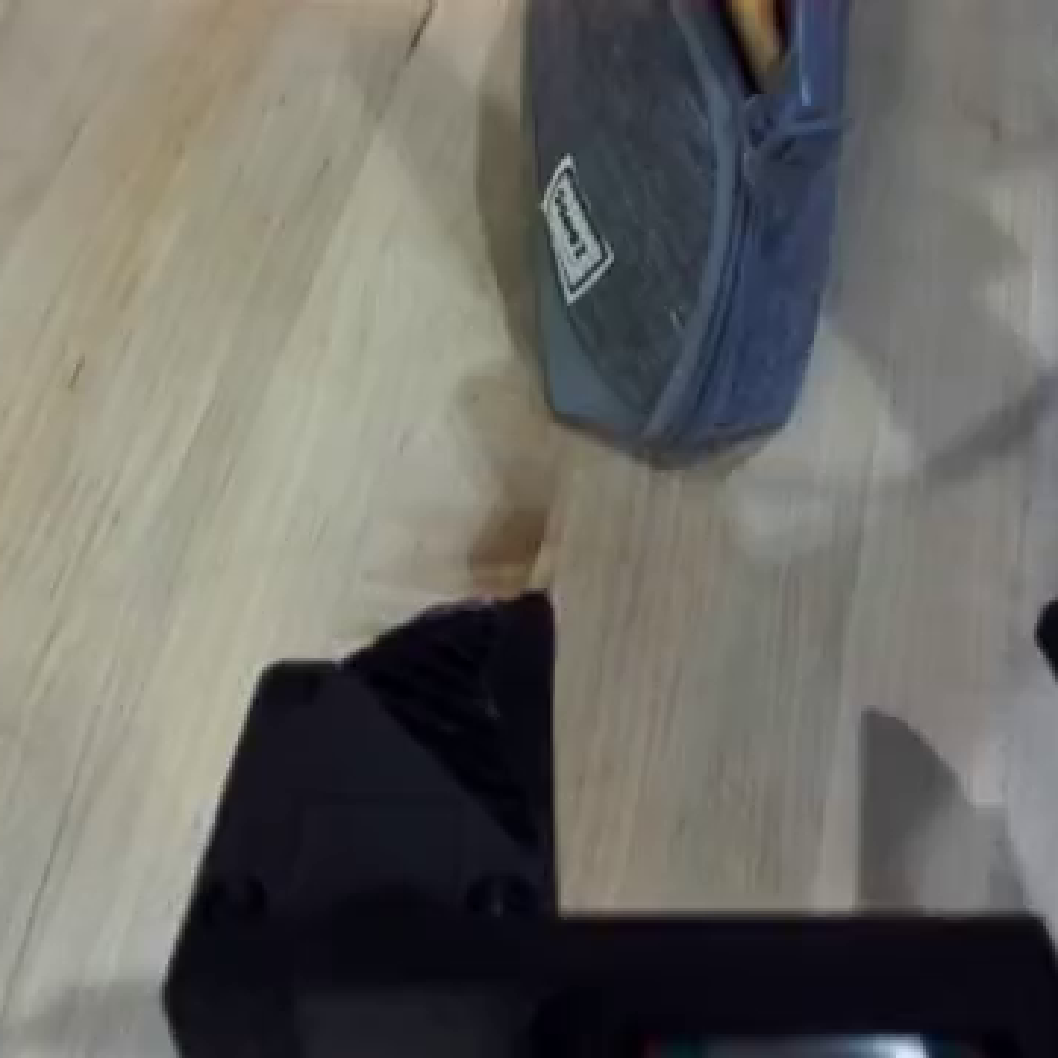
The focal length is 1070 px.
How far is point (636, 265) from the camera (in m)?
0.281
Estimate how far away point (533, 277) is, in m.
0.346
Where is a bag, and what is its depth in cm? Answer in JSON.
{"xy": [680, 157], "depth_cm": 26.3}
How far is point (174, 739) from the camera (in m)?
0.277
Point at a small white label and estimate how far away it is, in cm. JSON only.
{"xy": [583, 254], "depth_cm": 29.6}
